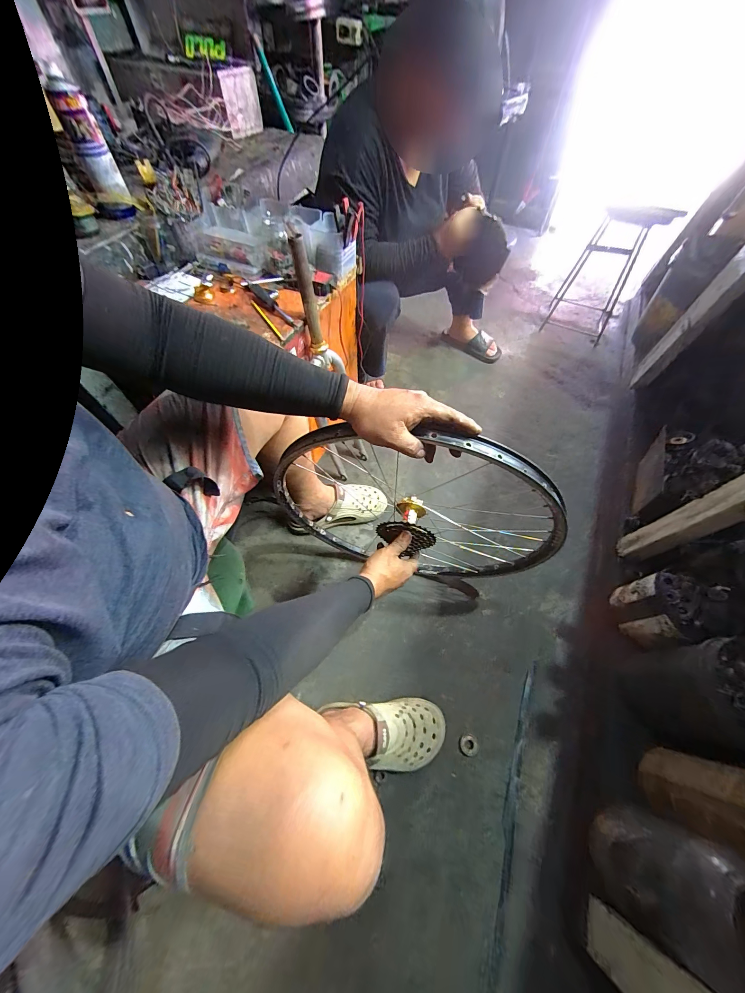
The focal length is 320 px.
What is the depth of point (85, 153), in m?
0.656
